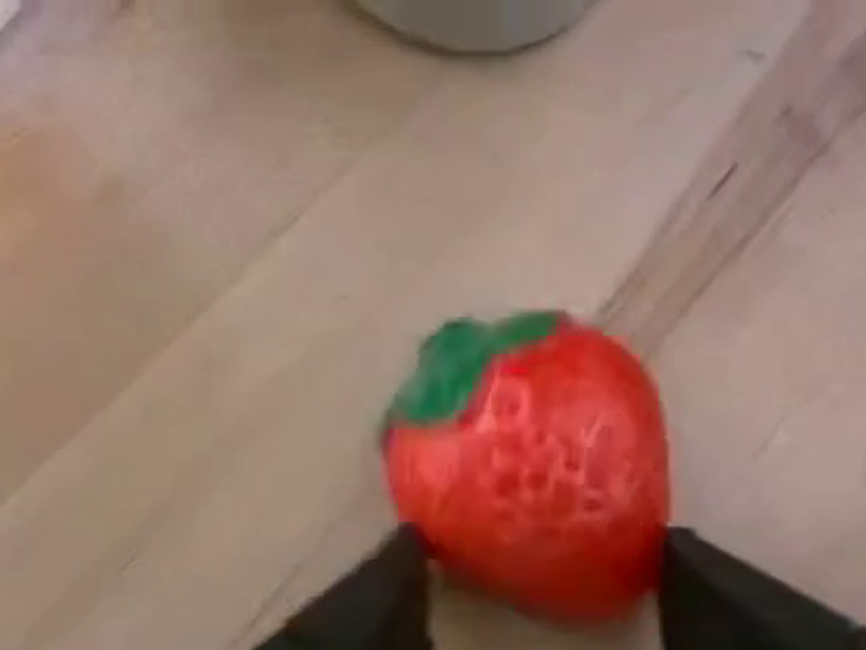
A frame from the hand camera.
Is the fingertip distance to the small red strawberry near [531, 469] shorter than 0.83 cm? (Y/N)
N
